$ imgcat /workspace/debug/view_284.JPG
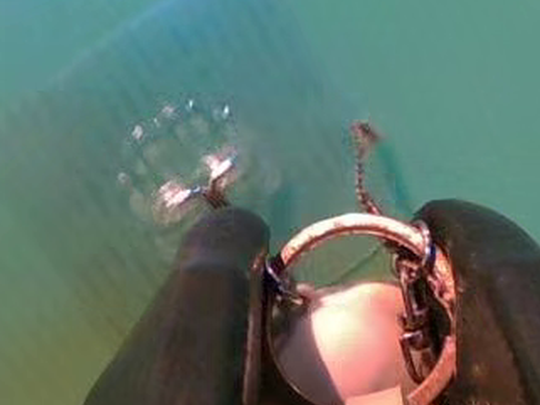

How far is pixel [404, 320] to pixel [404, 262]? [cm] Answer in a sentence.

Taking depth into account, pixel [404, 320] and pixel [404, 262] are 0.8 cm apart.

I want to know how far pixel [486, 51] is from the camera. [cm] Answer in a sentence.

The estimated depth of pixel [486, 51] from the camera is 13.4 cm.

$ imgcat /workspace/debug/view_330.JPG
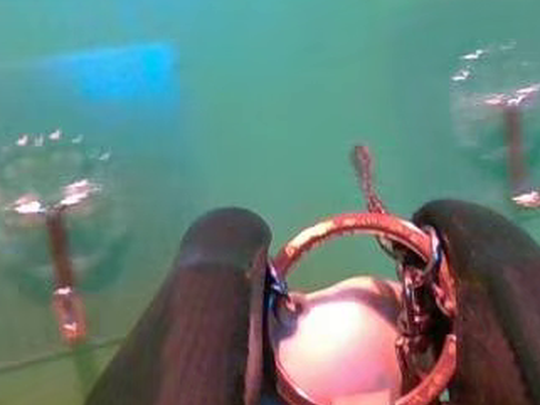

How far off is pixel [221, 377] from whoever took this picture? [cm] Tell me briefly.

The camera sees pixel [221, 377] at a depth of 6.4 cm.

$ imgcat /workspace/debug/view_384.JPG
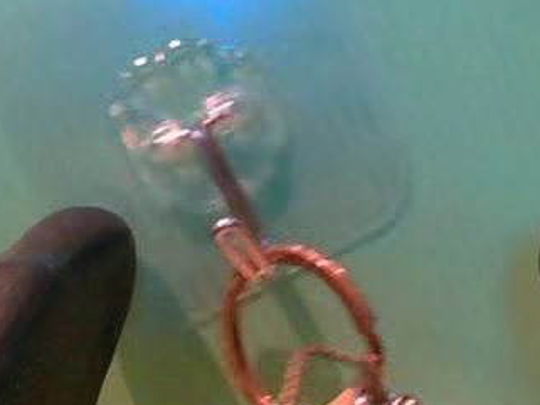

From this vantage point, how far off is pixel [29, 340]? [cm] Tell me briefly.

Pixel [29, 340] lies at roughly 6.9 cm from the camera.

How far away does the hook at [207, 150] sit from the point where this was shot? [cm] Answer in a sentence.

The hook at [207, 150] has a depth from the camera of 11.8 cm.

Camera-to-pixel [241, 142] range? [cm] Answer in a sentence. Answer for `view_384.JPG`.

The distance from the camera to pixel [241, 142] comes out to 11.9 cm.

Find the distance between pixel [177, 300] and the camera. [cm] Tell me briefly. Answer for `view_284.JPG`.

Pixel [177, 300] is at a depth of 7.4 cm.

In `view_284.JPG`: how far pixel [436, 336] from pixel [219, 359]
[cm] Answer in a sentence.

Pixel [219, 359] lies at a distance from pixel [436, 336] of about 3.6 cm.

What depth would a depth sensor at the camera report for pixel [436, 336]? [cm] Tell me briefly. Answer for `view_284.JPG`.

In camera coordinates, pixel [436, 336] has a depth of 9.0 cm.

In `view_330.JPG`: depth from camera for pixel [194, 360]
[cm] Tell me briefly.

The depth at pixel [194, 360] is 6.5 cm.

